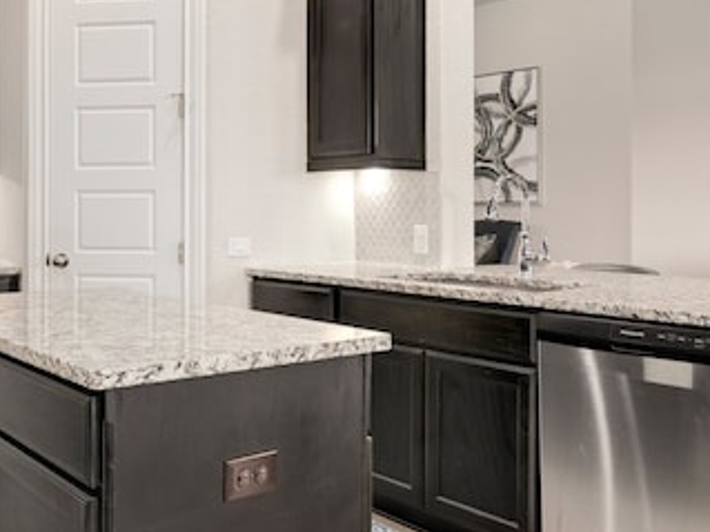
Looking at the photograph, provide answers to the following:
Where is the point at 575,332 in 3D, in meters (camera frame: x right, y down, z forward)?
(0.64, 0.19, 2.67)

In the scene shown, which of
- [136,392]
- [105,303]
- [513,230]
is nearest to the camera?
[136,392]

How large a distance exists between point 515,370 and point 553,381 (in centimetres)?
14

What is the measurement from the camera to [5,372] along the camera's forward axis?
177 centimetres

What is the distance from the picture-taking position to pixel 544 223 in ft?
24.6

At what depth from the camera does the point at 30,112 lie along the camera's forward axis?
3.77 m

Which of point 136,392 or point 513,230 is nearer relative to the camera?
point 136,392

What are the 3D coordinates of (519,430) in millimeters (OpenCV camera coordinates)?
(505, 511, 2838)

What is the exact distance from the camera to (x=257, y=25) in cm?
393

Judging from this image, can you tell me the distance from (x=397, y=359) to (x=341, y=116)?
125 cm

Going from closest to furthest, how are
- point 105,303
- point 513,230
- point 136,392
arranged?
point 136,392, point 105,303, point 513,230

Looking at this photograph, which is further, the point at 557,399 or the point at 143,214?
the point at 143,214

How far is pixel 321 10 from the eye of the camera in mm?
3987

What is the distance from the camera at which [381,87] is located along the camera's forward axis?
375cm

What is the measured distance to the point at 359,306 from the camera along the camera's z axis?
340 centimetres

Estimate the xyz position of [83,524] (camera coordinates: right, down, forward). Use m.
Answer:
(-0.47, 0.45, 1.48)

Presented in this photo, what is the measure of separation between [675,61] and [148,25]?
4.68 metres

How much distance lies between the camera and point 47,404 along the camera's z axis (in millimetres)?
1599

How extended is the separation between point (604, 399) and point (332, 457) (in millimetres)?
1126

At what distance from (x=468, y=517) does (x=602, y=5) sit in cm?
530

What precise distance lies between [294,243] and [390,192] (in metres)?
0.52

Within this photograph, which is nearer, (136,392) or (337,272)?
(136,392)

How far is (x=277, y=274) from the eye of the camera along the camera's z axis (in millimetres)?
3742
